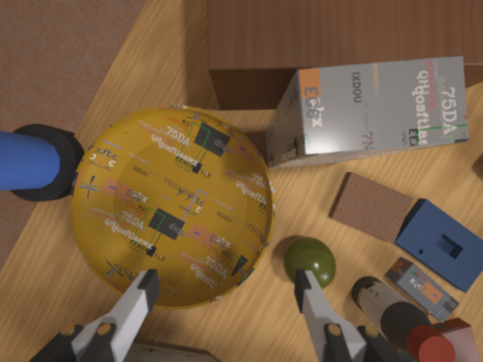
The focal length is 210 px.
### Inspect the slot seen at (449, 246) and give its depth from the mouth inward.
about 10 millimeters

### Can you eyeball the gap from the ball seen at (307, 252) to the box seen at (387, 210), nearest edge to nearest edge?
about 32 millimeters

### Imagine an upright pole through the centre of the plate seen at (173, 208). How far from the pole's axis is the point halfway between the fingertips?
about 71 millimeters

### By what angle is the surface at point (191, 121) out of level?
about 37°

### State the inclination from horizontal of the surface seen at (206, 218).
about 0°

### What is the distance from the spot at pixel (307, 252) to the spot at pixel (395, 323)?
about 98 millimeters

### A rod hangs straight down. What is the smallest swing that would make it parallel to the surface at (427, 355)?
about 90°

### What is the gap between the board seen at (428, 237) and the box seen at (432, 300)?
about 9 millimeters

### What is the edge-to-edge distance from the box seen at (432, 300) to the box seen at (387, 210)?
about 24 millimeters

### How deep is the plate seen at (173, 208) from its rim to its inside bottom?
about 27 millimeters

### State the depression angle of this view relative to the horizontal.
about 89°

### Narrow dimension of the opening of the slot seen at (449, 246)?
about 17 millimeters

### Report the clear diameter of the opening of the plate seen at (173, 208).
about 219 millimeters

